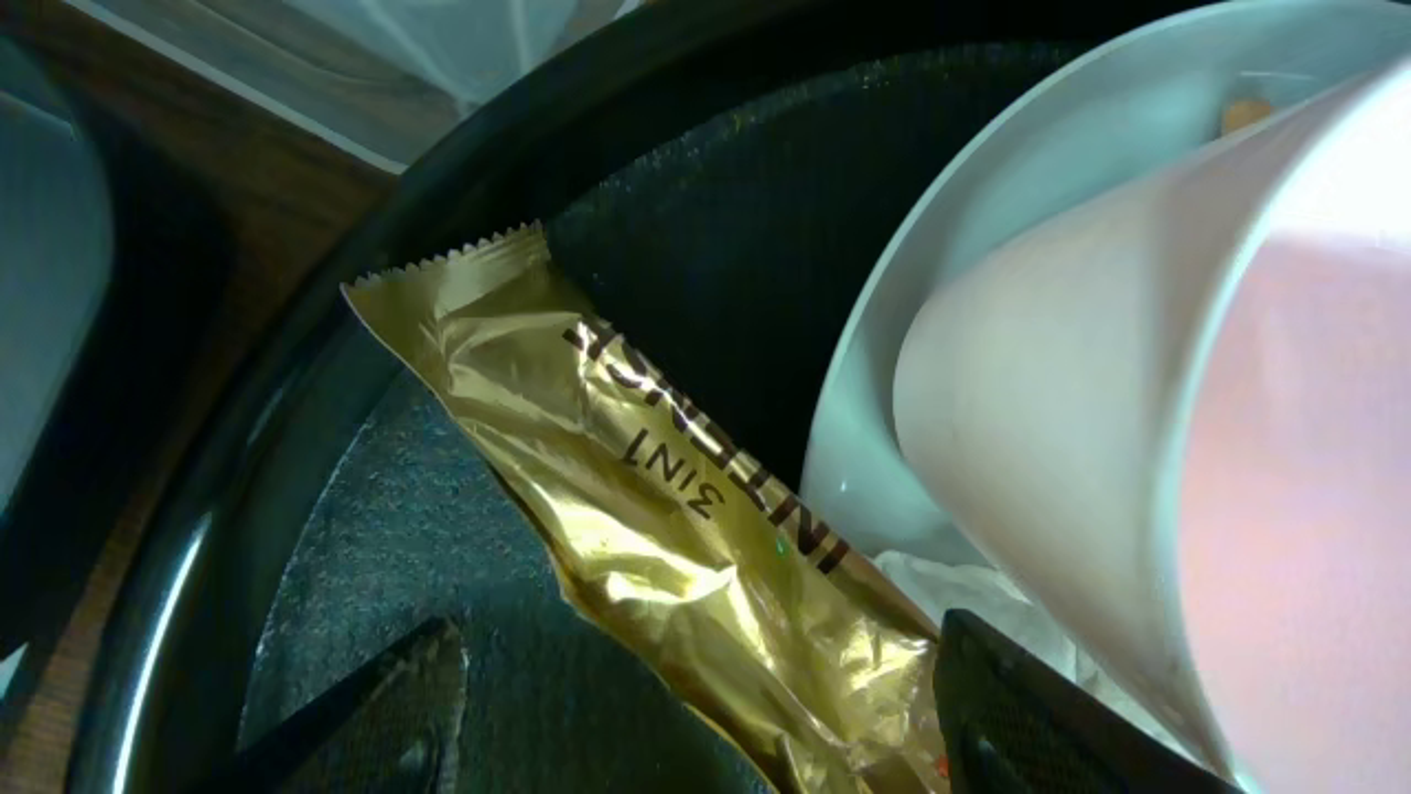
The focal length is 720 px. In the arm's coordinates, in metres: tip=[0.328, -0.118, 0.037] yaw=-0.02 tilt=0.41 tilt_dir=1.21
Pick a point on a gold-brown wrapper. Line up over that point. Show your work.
Gold-brown wrapper: at (708, 572)
Where the gripper would land: (687, 611)
Gap right in the image ≈ 0.003 m
Gap up in the image ≈ 0.006 m
Image right, in the arm's axes = (cos(yaw), sin(yaw)) = (cos(-0.02), sin(-0.02)) = (1.000, -0.020)
Image up, in the arm's axes = (-sin(yaw), cos(yaw)) = (0.020, 1.000)
Move = gap right · image right + gap up · image up = 0.003 · (1.000, -0.020) + 0.006 · (0.020, 1.000) = (0.003, 0.006) m
Target = tip + move = (0.328, -0.118) + (0.003, 0.006) = (0.331, -0.112) m
Length of the move = √(0.003² + 0.006²) = 0.007 m
Lined up before moving (within 0.02 m)? 0.007 < 0.02, so yes
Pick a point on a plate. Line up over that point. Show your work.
Plate: at (1118, 113)
Where the gripper would land: (687, 611)
Gap right in the image ≈ 0.084 m
Gap up in the image ≈ 0.085 m
Image right, in the arm's axes = (cos(yaw), sin(yaw)) = (cos(-0.02), sin(-0.02)) = (1.000, -0.020)
Image up, in the arm's axes = (-sin(yaw), cos(yaw)) = (0.020, 1.000)
Move = gap right · image right + gap up · image up = 0.084 · (1.000, -0.020) + 0.085 · (0.020, 1.000) = (0.086, 0.083) m
Target = tip + move = (0.328, -0.118) + (0.086, 0.083) = (0.414, -0.035) m
Length of the move = √(0.086² + 0.083²) = 0.120 m
Lined up before moving (within 0.02 m)? 0.120 ≥ 0.02, so no
